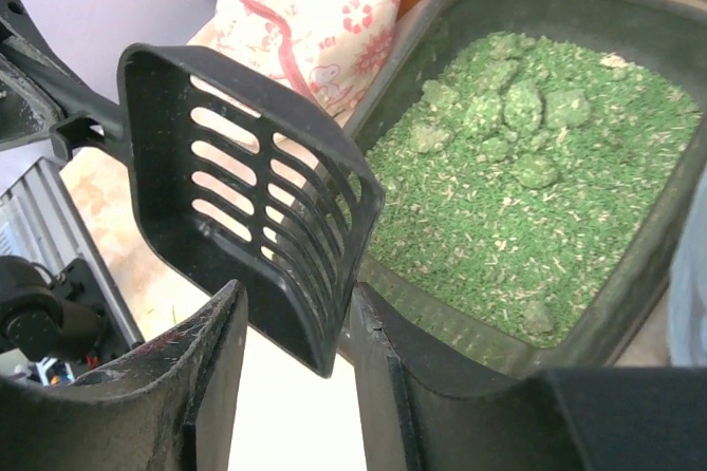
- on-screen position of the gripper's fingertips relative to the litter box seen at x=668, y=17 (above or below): Below
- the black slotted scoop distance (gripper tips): 5 centimeters
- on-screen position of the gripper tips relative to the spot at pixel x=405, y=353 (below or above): Above
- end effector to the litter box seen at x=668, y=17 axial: 26 centimeters
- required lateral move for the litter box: Right
